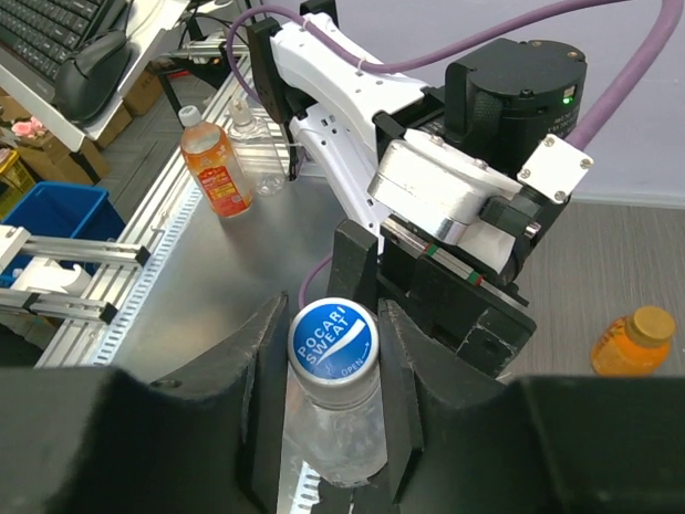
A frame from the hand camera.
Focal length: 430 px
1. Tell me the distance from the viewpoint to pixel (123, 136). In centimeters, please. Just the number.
244.3
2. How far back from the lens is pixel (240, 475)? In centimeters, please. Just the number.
7.6
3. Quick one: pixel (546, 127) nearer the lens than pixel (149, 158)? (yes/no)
Yes
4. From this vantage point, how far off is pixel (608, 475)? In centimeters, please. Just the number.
3.0
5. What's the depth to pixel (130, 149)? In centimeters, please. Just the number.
235.2
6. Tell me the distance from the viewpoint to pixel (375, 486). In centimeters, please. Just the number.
49.8
